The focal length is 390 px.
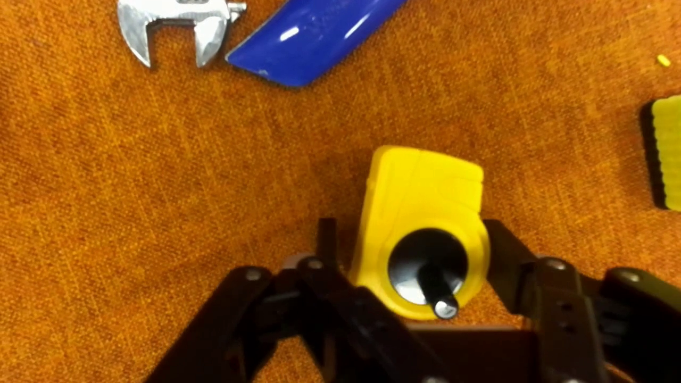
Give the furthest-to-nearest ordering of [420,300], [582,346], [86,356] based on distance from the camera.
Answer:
1. [86,356]
2. [420,300]
3. [582,346]

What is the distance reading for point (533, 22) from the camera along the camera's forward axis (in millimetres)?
173

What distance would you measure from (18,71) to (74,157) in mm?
40

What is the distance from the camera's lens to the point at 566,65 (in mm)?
175

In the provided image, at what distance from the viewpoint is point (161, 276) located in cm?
16.3

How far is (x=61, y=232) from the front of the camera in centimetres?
15.9

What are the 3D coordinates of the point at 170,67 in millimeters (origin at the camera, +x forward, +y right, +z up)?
(161, -70, 52)

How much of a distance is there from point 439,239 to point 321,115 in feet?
0.235

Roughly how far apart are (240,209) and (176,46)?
7.2 cm

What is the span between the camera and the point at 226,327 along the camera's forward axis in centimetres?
9.3

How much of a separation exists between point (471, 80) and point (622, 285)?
0.100 metres

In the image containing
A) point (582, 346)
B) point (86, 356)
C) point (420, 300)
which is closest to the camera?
point (582, 346)

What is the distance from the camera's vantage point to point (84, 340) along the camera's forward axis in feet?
0.527

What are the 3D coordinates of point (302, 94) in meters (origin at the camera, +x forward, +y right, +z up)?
(0.166, -0.016, 0.042)

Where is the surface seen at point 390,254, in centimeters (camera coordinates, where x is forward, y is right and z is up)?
(14.1, 1.8, -2.2)

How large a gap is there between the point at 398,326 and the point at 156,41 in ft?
0.483

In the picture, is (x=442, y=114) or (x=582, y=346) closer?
(x=582, y=346)

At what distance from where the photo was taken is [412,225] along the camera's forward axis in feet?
0.462

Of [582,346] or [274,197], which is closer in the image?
[582,346]

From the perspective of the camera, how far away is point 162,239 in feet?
0.533

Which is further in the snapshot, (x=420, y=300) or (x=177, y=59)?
(x=177, y=59)

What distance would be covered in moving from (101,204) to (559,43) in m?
0.209

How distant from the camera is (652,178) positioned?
178 millimetres
